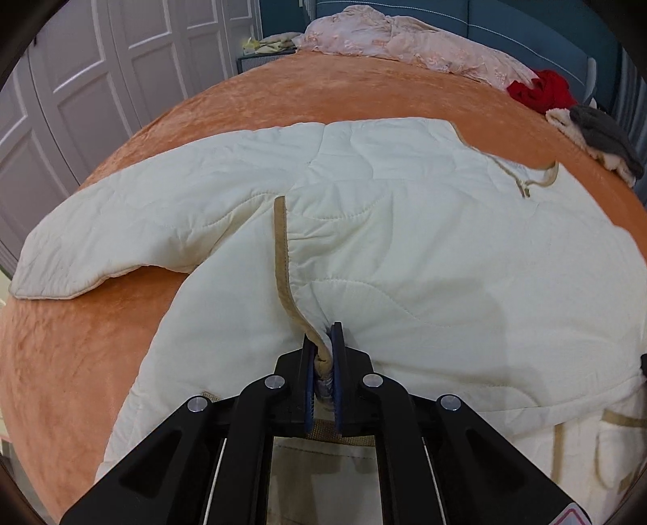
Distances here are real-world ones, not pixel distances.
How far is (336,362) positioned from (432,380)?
0.049 metres

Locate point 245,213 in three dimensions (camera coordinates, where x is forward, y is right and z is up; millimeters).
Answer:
(152, -51, 38)

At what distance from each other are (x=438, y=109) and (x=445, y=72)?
0.639 metres

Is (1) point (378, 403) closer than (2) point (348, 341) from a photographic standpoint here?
Yes

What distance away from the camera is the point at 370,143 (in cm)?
20.8

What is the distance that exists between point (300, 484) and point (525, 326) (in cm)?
13.8

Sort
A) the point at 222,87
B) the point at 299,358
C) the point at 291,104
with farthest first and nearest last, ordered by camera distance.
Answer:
the point at 222,87 > the point at 291,104 > the point at 299,358

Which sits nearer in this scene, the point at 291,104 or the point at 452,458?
the point at 452,458

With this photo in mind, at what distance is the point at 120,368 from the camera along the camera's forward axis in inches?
4.56

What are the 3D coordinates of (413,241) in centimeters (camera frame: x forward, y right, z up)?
(12.9, 4.8, 1.6)

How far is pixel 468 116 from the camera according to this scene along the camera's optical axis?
14.04 inches

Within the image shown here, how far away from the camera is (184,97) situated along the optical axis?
0.943 m

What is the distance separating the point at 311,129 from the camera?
0.225 meters

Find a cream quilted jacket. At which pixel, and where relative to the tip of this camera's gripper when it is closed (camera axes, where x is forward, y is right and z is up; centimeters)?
(404, 242), offset (-0.2, 4.3, 5.1)

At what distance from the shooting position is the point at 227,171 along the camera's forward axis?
175 millimetres

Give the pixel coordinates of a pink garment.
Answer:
(404, 44)

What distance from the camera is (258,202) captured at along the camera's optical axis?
156 mm

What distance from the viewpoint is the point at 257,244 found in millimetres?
134

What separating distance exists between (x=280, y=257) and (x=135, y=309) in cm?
12.1

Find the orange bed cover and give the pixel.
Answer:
(81, 343)
